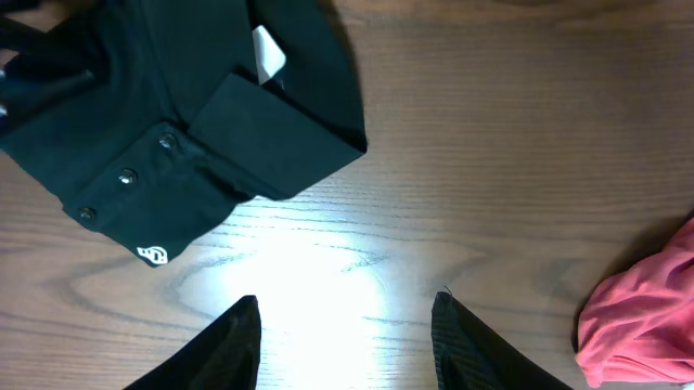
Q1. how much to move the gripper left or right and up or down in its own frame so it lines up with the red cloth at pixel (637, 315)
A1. right: 23 centimeters, then down: 13 centimeters

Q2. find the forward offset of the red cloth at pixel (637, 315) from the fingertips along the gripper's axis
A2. about 14 centimeters

